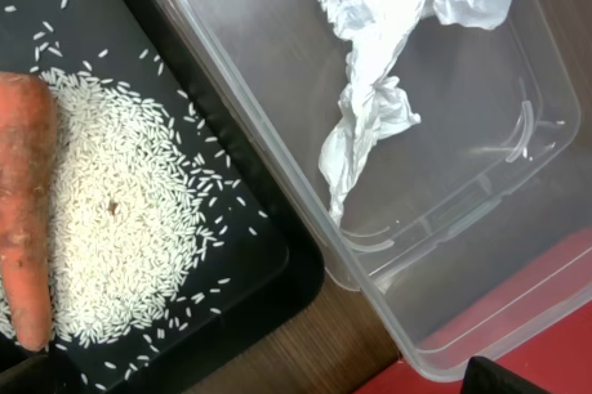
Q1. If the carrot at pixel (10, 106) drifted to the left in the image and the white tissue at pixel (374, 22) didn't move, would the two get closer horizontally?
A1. No

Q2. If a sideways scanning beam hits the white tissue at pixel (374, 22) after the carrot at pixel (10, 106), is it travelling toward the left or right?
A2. Right

